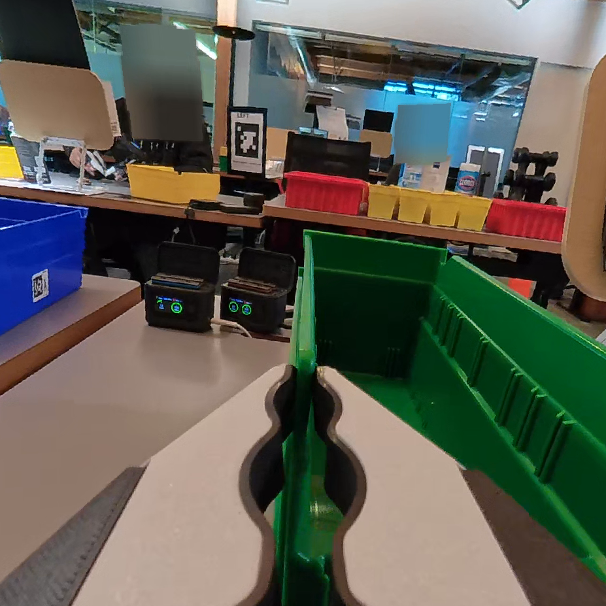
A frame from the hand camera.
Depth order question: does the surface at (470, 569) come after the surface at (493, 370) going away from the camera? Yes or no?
no
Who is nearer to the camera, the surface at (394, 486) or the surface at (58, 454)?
the surface at (394, 486)
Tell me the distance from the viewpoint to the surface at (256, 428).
~103 mm
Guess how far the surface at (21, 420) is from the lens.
~390 mm
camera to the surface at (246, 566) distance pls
~69 mm
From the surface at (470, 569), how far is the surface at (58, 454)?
~349 mm
